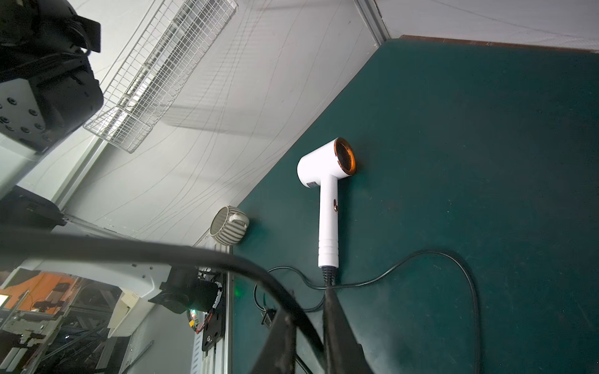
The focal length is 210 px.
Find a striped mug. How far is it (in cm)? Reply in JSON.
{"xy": [231, 221], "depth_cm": 57.9}
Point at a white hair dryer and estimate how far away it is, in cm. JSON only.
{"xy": [329, 164], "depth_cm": 41.8}
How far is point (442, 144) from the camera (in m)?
0.351
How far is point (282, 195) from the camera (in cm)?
59.4
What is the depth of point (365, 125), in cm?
51.0
